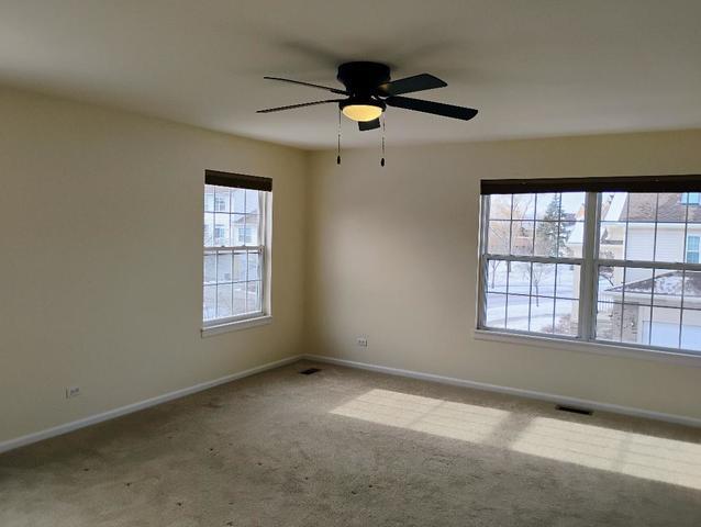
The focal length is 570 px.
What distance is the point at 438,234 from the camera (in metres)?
5.59

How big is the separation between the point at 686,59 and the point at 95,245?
3859mm

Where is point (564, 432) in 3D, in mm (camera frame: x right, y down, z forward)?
(1611, 1271, 4316)

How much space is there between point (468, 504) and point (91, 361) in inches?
112

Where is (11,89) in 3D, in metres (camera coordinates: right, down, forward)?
(-2.15, -1.10, 3.63)

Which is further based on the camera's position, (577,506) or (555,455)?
(555,455)

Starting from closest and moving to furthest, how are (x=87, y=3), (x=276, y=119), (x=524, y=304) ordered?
1. (x=87, y=3)
2. (x=276, y=119)
3. (x=524, y=304)

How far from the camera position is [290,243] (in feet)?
20.5

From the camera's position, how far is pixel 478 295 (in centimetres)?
548

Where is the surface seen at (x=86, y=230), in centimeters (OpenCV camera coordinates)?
(-190, -24, 412)

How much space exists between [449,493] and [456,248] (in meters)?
2.69

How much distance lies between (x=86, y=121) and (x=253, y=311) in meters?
2.51

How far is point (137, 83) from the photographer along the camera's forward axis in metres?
3.47

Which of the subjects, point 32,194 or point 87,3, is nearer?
point 87,3

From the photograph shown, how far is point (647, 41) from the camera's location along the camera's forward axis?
2.49 meters

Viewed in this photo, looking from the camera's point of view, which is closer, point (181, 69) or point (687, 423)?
point (181, 69)

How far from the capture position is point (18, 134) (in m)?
3.68

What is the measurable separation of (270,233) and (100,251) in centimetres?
199

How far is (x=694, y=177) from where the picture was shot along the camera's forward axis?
14.7ft

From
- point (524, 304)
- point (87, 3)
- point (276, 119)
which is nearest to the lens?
point (87, 3)

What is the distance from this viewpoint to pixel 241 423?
14.2ft

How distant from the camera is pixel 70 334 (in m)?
4.07

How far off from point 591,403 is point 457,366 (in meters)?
1.23
